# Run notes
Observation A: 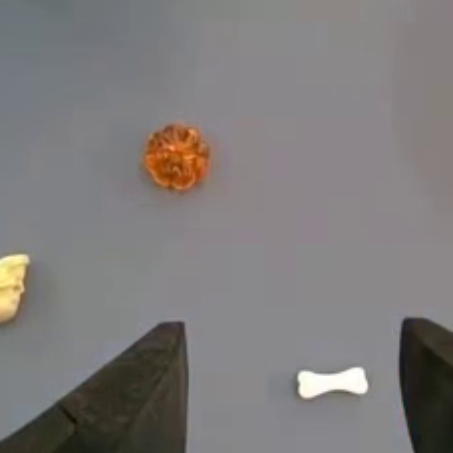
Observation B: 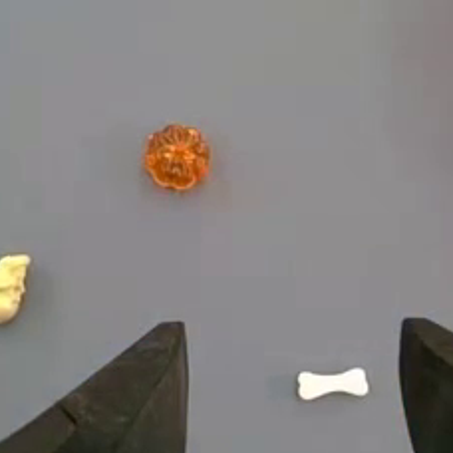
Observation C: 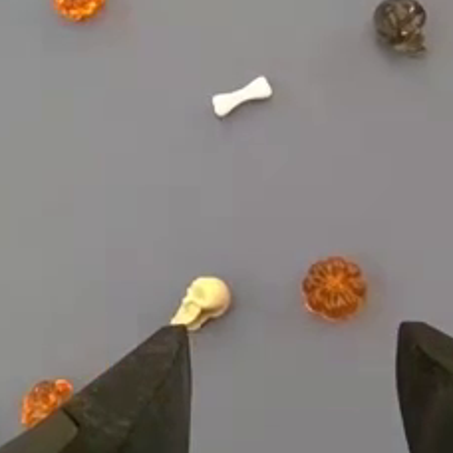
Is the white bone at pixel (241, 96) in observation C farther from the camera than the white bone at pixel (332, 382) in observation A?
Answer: Yes.
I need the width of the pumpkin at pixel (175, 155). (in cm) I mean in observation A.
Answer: 2.3 centimeters.
